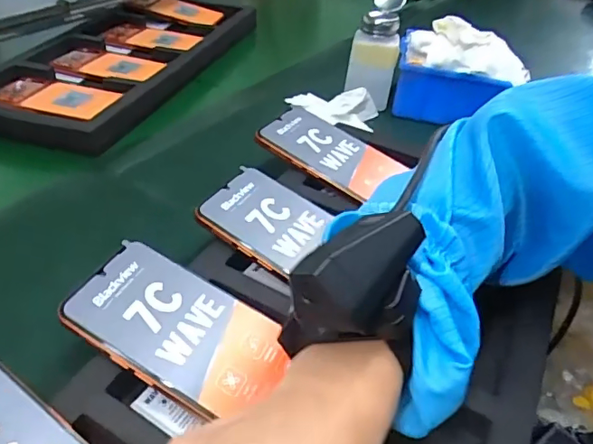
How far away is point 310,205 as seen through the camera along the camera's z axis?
40.0cm

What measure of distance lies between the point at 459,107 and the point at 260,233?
29.7 centimetres

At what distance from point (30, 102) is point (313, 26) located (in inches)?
32.13

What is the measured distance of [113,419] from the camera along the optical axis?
10.24 inches

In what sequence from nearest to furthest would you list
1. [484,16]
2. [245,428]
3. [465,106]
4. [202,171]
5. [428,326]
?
[245,428] < [428,326] < [202,171] < [465,106] < [484,16]

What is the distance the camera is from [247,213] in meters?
0.38

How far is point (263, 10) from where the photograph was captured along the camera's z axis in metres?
1.13

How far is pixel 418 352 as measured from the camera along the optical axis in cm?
24.7

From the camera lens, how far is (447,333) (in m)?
0.24

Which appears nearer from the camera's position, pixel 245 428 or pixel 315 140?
pixel 245 428

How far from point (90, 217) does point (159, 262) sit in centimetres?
12.6

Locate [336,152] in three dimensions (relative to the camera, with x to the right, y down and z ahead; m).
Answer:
(0.035, -0.062, 0.460)

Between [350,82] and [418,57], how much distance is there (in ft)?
0.25

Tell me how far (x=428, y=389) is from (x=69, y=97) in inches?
19.41

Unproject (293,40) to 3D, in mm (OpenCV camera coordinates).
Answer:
(-9, -450, 1253)

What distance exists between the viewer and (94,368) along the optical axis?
0.28m

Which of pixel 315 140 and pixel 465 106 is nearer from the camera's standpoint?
pixel 315 140

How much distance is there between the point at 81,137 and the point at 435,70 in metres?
0.37

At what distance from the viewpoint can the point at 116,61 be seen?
64.5 centimetres

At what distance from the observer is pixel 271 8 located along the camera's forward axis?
3.693 ft

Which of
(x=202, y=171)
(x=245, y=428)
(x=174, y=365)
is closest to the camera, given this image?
(x=245, y=428)

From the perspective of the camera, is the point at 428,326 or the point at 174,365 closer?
the point at 428,326

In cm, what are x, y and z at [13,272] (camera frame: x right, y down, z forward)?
(-20.7, 3.7, 35.6)
